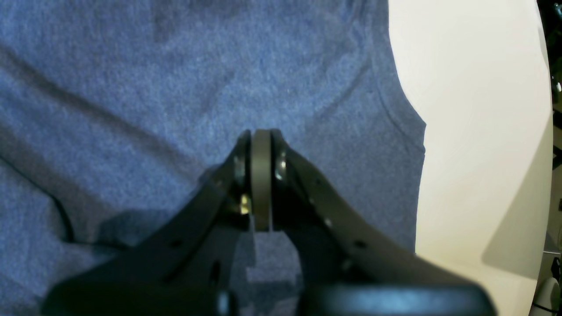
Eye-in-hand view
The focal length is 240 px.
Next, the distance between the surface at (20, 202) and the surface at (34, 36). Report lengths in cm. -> 9 cm.
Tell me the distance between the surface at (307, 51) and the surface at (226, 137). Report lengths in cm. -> 10 cm.
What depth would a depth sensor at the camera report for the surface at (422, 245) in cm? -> 24 cm.
